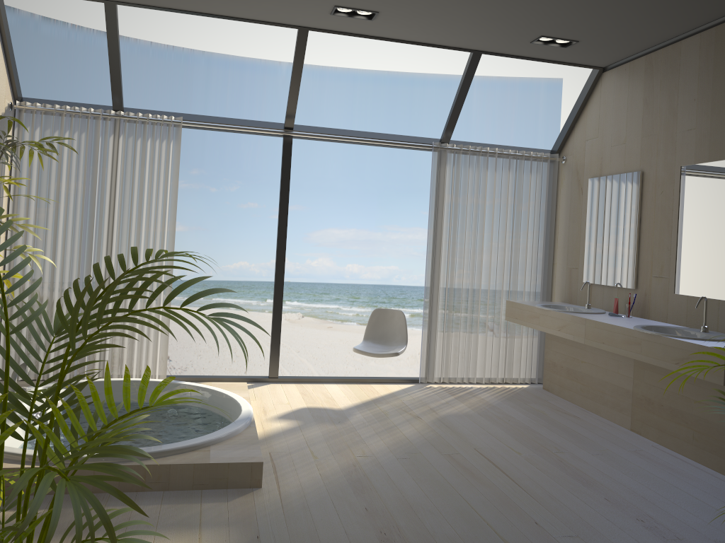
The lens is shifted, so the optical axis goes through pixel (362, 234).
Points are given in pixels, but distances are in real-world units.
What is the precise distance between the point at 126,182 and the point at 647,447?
4126 mm

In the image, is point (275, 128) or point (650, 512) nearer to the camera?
point (650, 512)

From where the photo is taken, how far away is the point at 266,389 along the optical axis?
4.95 metres

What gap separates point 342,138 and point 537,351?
2564mm

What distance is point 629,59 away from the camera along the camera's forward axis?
4.83 m

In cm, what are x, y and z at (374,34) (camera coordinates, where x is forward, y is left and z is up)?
(467, -9, 148)

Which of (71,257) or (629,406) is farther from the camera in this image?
(71,257)

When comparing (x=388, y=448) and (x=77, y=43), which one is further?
(x=77, y=43)

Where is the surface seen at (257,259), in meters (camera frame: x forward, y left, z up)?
(15.32, 2.57, -0.63)

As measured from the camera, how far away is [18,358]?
465 cm

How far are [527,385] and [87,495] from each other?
16.3ft

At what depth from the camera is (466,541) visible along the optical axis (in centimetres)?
258

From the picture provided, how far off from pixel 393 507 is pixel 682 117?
319 centimetres

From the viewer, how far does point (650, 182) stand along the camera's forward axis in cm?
453

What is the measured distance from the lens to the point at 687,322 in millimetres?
4095

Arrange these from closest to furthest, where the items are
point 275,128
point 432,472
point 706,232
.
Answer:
point 432,472 < point 706,232 < point 275,128

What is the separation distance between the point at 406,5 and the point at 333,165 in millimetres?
11618

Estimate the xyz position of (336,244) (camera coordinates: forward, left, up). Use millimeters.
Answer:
(15617, 644, -275)

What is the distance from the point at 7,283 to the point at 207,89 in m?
13.0

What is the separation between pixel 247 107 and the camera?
50.1ft

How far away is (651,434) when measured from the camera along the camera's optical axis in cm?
417

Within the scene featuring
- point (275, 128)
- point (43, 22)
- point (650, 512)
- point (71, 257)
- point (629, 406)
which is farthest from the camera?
point (43, 22)

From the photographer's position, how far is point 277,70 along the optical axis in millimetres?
15440
